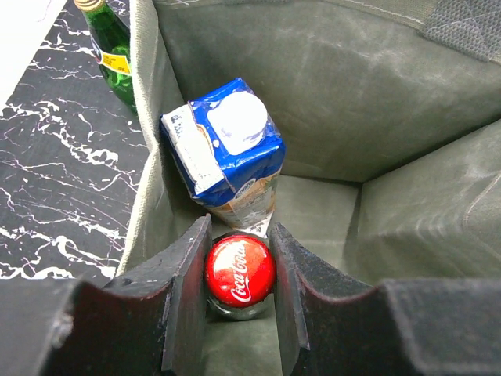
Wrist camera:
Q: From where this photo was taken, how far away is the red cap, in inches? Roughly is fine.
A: 4
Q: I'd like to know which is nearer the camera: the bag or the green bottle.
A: bag
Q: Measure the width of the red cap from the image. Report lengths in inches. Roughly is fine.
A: 1
